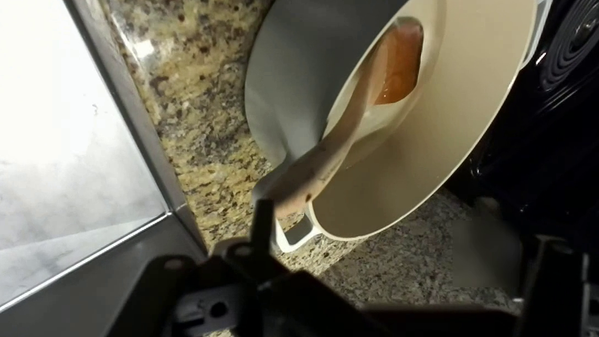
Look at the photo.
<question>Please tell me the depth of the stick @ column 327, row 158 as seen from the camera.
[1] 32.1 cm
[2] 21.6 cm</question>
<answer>2</answer>
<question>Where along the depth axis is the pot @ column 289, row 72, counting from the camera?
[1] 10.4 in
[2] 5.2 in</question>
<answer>1</answer>
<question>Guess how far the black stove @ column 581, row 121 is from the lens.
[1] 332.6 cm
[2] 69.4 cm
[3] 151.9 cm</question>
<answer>2</answer>
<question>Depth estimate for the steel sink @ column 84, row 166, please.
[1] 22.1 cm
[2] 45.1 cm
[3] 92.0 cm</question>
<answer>2</answer>
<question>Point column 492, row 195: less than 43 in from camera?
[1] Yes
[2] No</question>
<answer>1</answer>
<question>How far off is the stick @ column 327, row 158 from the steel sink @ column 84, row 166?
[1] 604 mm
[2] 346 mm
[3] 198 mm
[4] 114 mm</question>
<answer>2</answer>
